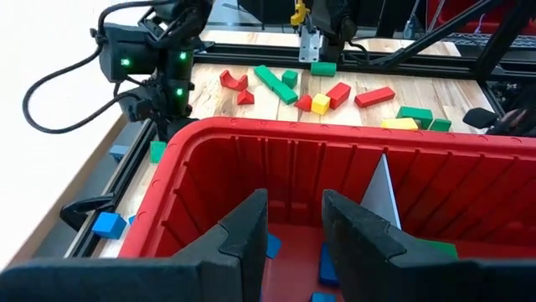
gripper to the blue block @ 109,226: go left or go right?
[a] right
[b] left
[b] left
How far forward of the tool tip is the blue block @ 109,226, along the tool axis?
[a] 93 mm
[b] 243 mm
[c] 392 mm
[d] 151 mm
[b] 243 mm
